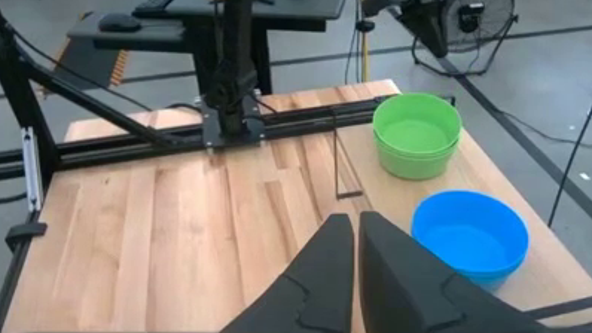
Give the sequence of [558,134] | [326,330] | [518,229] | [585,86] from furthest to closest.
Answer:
[585,86] → [558,134] → [518,229] → [326,330]

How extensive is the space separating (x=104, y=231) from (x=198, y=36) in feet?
2.145

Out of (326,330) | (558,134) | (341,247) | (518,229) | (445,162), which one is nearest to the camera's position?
(326,330)

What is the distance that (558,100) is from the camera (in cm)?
257.5

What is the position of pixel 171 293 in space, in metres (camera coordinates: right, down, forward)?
(-0.178, 0.183, 0.706)

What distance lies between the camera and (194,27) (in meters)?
1.282

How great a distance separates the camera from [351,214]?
0.821 m

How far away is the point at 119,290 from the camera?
715mm

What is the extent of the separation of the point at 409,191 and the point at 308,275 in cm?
58.4

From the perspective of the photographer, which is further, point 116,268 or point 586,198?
point 586,198

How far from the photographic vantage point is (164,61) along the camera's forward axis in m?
3.175

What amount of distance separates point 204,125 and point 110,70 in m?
2.378

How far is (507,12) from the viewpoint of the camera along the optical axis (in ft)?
8.990

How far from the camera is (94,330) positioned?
0.663 m

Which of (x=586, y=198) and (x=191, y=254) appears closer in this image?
(x=191, y=254)

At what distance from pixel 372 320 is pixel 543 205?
6.973 ft

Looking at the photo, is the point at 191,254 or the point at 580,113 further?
the point at 580,113

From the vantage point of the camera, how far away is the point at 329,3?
1231 mm

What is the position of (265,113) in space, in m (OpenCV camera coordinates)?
(-0.066, -0.116, 1.057)

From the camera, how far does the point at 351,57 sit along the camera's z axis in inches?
122.21

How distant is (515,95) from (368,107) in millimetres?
1923

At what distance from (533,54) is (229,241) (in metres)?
2.891

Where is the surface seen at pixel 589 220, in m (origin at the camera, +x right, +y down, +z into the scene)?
(1.185, 0.218, 1.905)
